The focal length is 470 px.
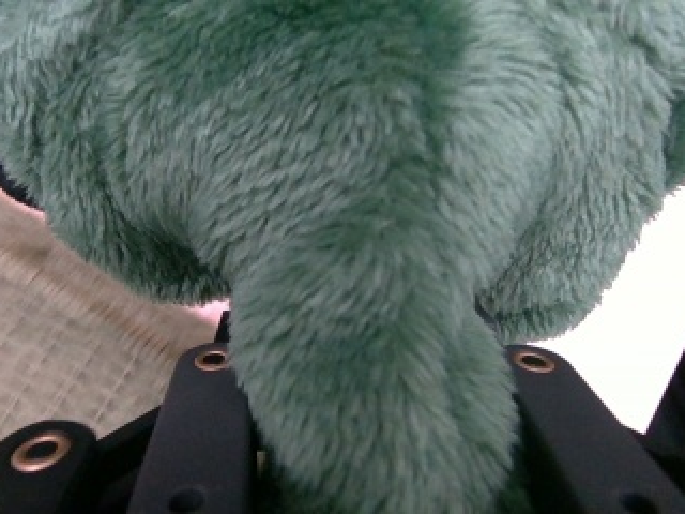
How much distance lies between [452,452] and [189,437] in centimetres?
3.5

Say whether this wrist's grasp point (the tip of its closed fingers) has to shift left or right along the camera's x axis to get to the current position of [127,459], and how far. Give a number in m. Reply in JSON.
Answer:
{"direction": "left", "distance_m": 0.033}

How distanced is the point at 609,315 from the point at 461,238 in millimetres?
269

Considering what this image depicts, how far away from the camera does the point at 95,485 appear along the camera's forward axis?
0.203ft

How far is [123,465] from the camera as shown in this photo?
68 millimetres

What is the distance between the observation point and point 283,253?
0.067m

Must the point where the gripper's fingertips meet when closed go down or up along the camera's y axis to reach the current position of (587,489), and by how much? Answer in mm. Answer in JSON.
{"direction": "down", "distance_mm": 19}

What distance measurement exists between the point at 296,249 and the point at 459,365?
28 mm

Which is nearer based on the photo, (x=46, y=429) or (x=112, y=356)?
(x=46, y=429)

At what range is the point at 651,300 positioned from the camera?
295 mm

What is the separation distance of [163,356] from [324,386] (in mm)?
236

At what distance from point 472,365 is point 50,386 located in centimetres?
28.5

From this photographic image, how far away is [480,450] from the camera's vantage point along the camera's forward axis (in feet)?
0.210

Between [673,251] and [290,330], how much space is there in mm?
314

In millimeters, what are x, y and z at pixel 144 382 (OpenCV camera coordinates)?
(-119, 75, 270)

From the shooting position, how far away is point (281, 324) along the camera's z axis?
66mm

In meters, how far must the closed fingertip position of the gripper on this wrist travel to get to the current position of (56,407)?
0.244

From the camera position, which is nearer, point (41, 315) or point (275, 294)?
point (275, 294)

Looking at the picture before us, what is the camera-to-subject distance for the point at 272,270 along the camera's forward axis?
0.067 meters

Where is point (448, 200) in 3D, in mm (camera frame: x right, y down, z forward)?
(15, -8, 67)

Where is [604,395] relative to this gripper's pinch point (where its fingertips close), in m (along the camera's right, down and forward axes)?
(0.154, 0.074, 0.173)

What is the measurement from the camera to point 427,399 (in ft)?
0.203

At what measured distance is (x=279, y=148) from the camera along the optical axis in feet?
0.216

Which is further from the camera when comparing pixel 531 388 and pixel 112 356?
pixel 112 356

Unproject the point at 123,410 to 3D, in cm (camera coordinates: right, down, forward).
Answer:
(-13.1, 9.2, 26.7)
